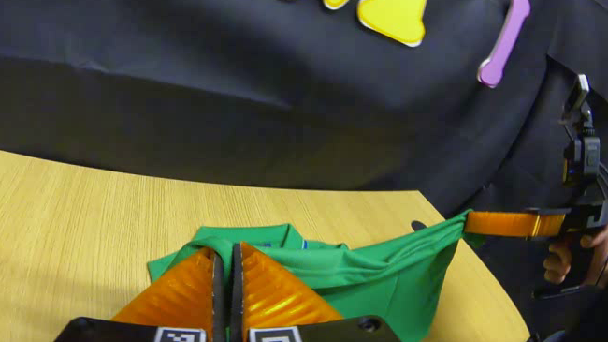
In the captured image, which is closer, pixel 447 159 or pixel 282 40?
pixel 282 40

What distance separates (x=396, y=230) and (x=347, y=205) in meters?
0.116

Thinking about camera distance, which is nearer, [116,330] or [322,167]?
[116,330]

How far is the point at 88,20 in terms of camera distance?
231 mm

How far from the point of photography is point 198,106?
363 mm

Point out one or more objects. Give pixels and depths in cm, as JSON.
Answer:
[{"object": "light wooden table", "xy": [30, 252], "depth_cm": 21.3}, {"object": "wrinkled black cloth wall", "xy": [161, 65], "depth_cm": 30.6}]

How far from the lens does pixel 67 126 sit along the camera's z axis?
0.305 metres

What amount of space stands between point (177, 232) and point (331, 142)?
0.961 feet

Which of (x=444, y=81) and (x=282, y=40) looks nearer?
(x=282, y=40)

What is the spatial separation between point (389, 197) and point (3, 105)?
75.0 cm

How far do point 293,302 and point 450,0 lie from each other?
56.2 centimetres

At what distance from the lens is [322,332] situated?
0.243 feet

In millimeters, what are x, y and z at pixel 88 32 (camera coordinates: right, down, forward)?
(-241, -176, 240)

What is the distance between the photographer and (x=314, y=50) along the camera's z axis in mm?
373

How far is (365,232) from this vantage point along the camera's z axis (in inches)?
20.58

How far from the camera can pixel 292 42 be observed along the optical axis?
13.95 inches

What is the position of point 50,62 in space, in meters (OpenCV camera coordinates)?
(-0.297, -0.139, 0.237)

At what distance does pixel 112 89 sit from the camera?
29.9cm
